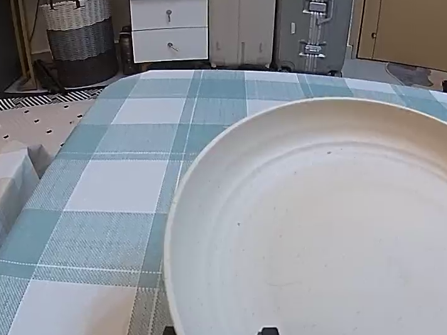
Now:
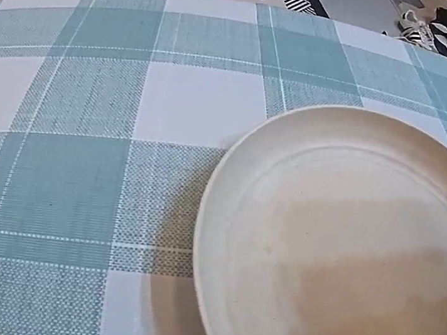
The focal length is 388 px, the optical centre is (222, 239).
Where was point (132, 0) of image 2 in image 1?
[224, 76]
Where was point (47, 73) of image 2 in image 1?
[190, 105]
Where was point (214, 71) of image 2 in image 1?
[280, 103]
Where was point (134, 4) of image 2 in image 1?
[225, 78]
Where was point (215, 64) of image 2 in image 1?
[279, 100]
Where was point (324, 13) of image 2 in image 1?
hidden
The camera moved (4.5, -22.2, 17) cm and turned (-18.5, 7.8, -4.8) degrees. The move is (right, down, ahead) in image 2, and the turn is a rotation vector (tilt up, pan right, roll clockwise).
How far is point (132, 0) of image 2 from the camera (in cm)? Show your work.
In image 1: (224, 76)
Lens distortion: too large to triangulate
Estimated depth ≈ 31.9 cm
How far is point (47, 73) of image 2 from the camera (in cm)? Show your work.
In image 1: (190, 105)
Lens distortion: too large to triangulate
Estimated depth ≈ 25.0 cm
